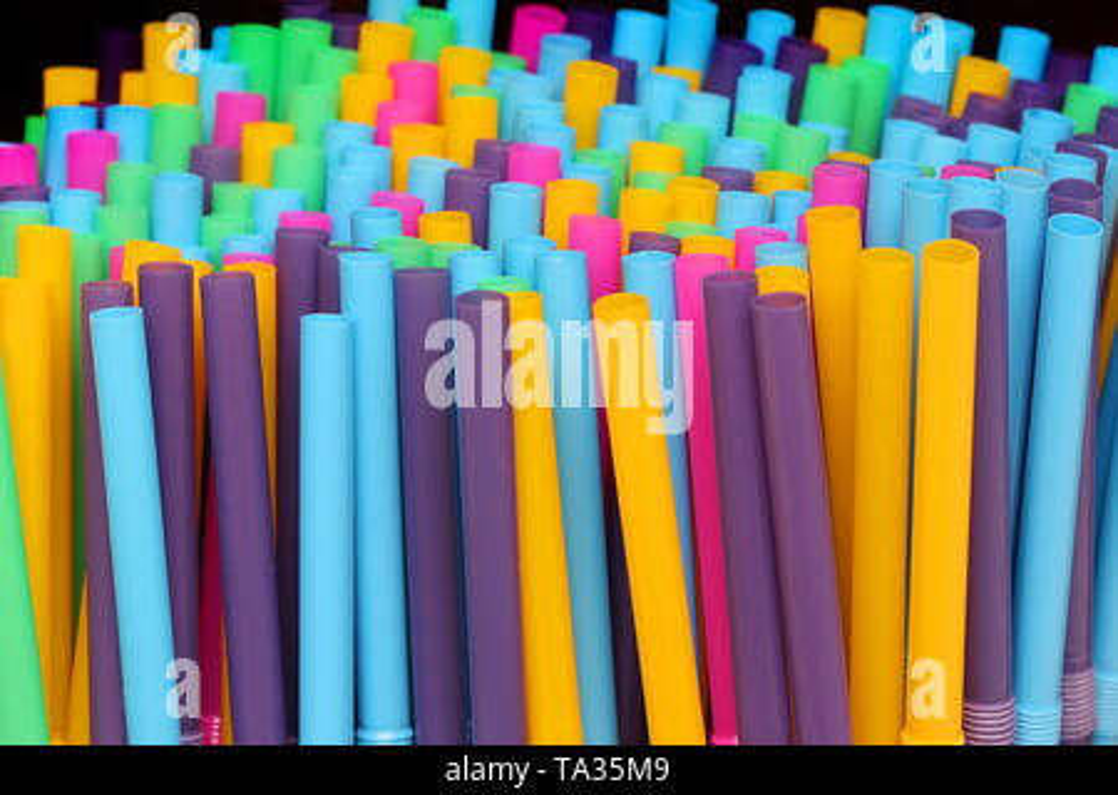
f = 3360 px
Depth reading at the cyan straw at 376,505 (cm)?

37.0 centimetres

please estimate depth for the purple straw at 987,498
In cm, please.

37.2 centimetres

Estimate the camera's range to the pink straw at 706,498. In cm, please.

37.5 centimetres

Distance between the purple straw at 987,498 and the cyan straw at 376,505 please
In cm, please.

6.8 centimetres

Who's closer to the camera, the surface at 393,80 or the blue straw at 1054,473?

the blue straw at 1054,473

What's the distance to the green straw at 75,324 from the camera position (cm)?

39.2 centimetres

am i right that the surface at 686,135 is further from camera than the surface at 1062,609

yes

